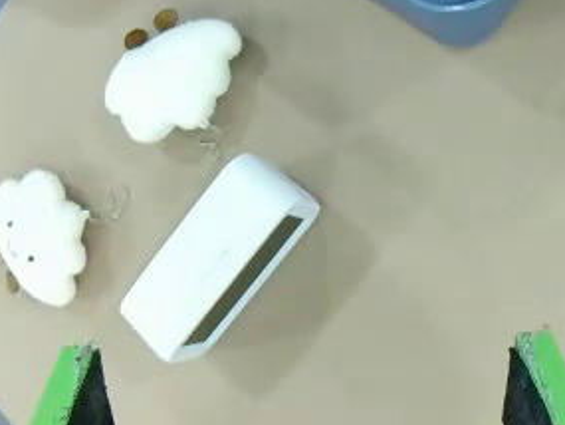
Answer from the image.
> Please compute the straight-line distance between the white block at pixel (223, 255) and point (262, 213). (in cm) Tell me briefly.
I get 3.4 cm.
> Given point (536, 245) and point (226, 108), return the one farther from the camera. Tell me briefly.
Point (226, 108), it's more distant.
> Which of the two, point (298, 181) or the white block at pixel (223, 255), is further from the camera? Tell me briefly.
Point (298, 181), it's more distant.
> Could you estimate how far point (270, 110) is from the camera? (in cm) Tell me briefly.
Looks like 49.7 cm.
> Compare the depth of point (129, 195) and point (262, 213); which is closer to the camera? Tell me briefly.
The nearer one is point (262, 213).
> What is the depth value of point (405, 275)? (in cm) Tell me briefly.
Point (405, 275) sits about 46.3 cm away.
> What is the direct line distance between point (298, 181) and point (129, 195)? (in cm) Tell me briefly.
13.0 cm or so.
